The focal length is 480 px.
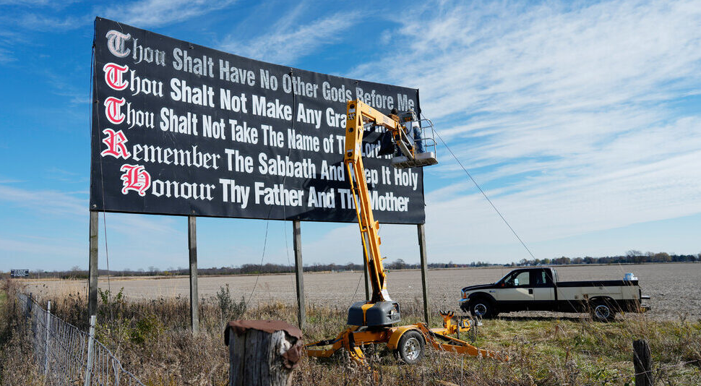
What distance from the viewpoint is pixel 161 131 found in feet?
31.0

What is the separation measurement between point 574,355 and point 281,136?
7.48m

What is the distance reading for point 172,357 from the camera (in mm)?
6799

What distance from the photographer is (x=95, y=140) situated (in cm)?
858

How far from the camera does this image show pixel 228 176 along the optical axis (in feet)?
33.6

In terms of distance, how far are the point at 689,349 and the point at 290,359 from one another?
26.8 ft

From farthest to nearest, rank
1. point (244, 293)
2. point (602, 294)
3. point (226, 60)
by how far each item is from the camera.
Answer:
point (244, 293) → point (602, 294) → point (226, 60)

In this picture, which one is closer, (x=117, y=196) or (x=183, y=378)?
(x=183, y=378)

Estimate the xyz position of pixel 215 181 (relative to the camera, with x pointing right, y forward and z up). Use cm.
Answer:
(-283, 1005, 24)

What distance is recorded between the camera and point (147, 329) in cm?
835

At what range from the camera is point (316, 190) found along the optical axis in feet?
38.1

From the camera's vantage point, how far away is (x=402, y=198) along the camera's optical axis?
43.9ft

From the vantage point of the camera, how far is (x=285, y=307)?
51.4 ft

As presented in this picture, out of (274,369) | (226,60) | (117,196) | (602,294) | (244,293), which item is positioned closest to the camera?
(274,369)

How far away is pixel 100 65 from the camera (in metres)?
8.83

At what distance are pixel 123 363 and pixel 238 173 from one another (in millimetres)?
4974

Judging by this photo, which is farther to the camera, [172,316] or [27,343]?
[172,316]

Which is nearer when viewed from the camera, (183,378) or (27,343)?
(183,378)

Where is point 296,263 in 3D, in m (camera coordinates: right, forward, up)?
(-1.27, 11.27, -1.65)

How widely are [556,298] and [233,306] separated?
33.7ft

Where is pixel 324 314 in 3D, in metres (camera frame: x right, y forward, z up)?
(-0.81, 15.12, -3.84)

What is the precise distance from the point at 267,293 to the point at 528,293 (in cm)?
2216

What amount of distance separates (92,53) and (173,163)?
2.44m
